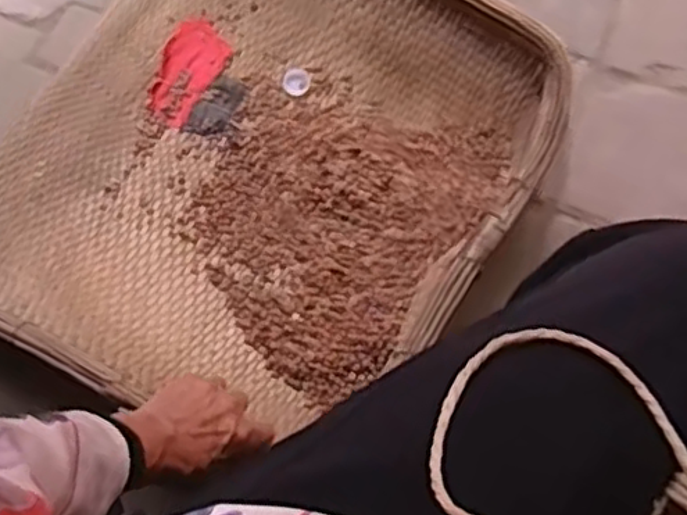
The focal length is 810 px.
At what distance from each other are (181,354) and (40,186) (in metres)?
0.270

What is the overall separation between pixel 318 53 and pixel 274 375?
404 millimetres

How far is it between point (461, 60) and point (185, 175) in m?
0.350

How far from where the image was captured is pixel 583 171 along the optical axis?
1045 millimetres

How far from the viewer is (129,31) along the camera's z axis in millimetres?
984

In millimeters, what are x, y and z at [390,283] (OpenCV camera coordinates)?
(47, 26, 902)

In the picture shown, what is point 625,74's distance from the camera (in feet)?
3.525

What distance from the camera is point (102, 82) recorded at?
0.962 m

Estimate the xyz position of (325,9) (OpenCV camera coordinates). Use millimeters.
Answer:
(-24, -309, 990)

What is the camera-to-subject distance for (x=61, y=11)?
3.342ft

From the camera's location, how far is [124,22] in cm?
98.7

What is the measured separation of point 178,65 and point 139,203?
18.8cm

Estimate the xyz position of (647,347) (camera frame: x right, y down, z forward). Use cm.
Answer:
(14.2, 4.1, 41.9)

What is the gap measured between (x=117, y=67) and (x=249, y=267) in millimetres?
308

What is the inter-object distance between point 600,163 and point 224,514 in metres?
0.782

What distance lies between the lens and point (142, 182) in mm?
940

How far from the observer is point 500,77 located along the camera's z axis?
0.948 meters

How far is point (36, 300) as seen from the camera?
0.845 metres
